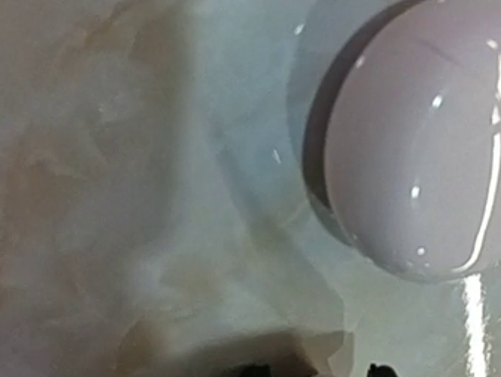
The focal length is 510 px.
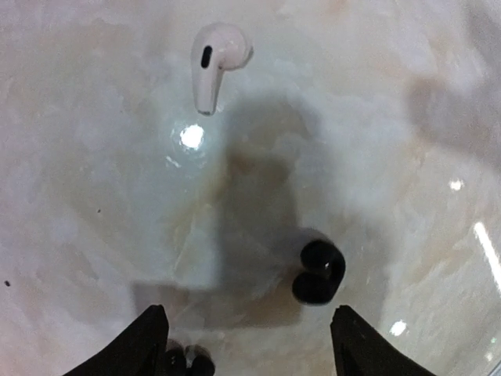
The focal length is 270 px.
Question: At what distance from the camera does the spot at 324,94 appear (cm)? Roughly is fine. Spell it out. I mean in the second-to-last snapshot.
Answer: eight centimetres

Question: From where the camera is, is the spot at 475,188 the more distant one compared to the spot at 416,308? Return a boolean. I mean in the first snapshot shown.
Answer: false

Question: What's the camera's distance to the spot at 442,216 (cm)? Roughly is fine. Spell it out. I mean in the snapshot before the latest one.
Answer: seven centimetres

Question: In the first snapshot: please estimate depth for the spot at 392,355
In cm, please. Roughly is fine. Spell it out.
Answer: eleven centimetres

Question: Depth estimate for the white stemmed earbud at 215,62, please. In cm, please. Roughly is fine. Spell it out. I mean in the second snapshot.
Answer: eight centimetres

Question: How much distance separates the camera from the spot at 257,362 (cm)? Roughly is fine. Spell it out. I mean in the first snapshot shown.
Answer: ten centimetres

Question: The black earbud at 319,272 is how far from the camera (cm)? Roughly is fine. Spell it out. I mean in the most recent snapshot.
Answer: ten centimetres

